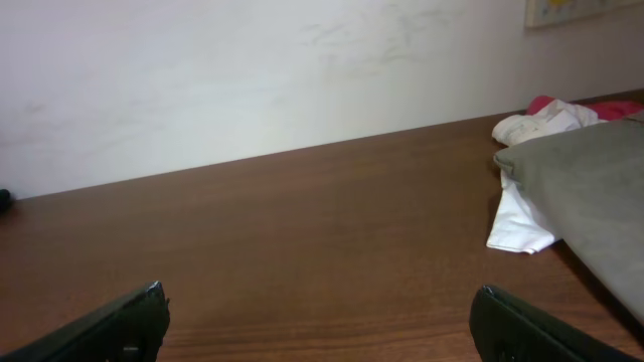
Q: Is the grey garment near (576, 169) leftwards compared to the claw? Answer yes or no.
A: No.
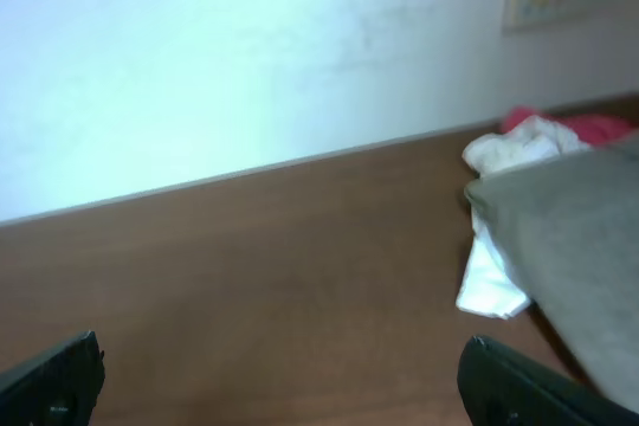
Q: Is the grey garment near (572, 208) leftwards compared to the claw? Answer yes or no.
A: No.
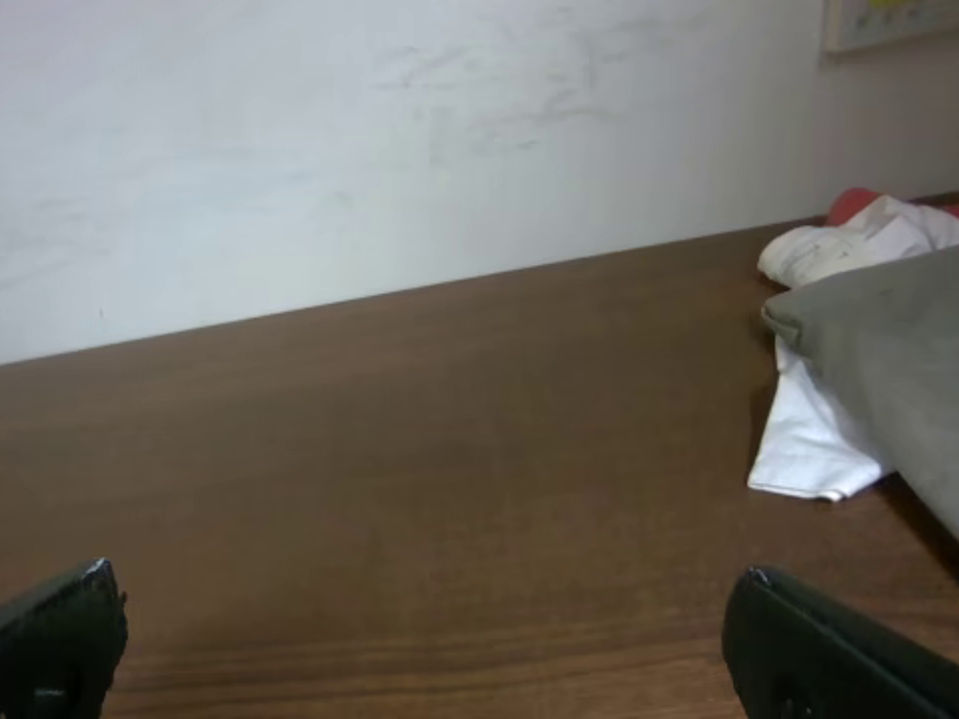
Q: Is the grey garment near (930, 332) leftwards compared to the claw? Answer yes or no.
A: No.
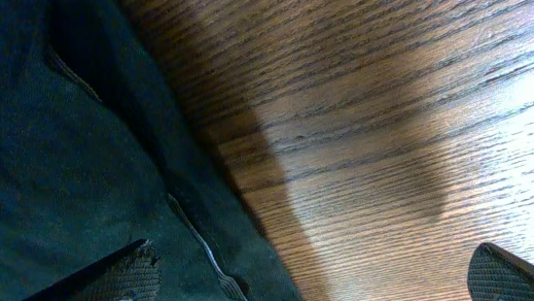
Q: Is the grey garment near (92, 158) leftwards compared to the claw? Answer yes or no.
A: Yes.
